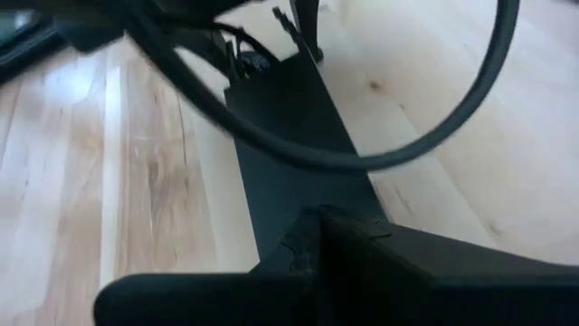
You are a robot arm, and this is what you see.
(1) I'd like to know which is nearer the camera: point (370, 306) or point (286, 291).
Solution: point (286, 291)
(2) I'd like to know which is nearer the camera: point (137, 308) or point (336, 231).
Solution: point (137, 308)
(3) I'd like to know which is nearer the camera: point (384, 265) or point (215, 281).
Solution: point (215, 281)
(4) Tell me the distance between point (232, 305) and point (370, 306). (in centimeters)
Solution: 4.1
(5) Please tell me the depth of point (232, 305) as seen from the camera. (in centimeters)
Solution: 3.6
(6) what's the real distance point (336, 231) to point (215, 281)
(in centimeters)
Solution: 5.0
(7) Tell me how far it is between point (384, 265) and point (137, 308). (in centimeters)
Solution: 4.3
